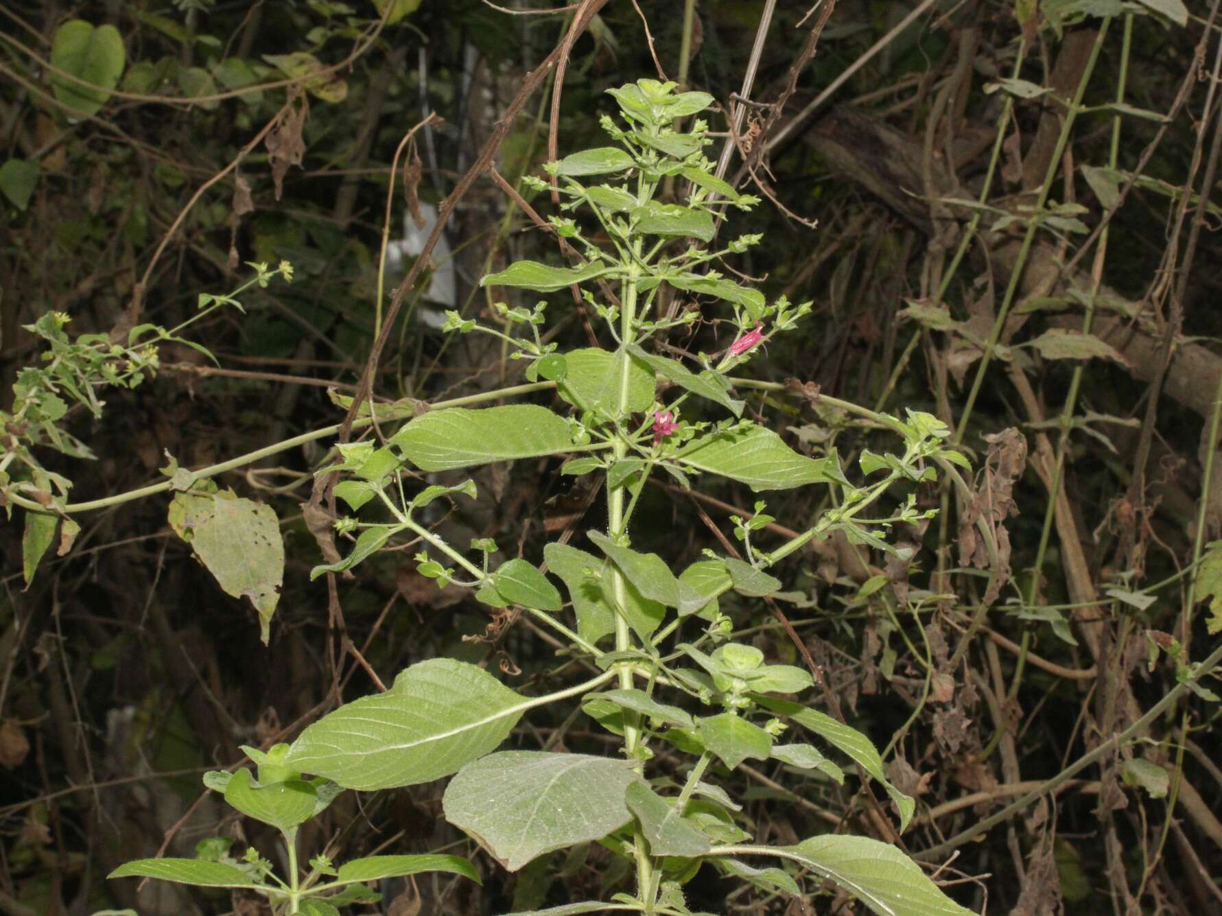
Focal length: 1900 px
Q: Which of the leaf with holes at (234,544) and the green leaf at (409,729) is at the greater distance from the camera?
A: The leaf with holes.
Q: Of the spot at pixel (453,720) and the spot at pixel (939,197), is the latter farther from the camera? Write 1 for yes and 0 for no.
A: 1
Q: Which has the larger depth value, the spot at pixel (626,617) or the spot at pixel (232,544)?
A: The spot at pixel (232,544).
